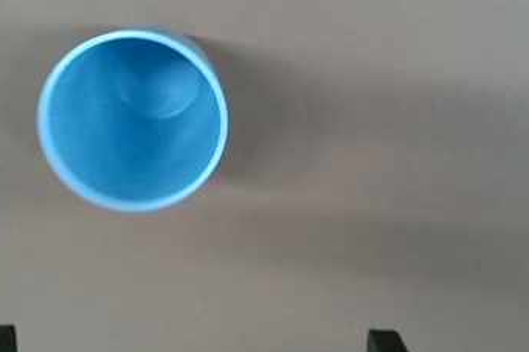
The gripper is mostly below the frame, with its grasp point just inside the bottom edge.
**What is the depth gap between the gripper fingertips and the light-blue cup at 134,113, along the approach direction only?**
20.2cm

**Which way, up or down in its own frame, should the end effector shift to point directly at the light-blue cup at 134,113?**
up

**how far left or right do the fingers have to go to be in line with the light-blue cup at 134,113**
4.8cm left

